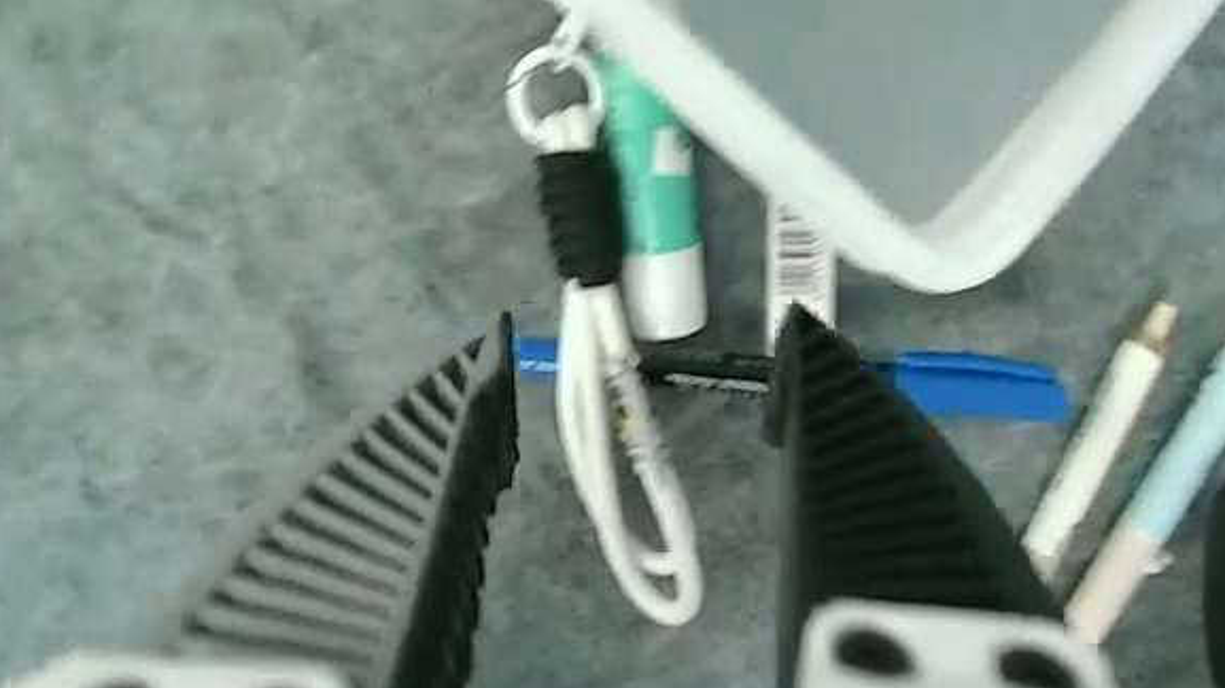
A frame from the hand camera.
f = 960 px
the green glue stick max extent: 6.2 centimeters
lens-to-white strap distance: 21.8 centimeters
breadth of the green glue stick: 1.8 centimeters
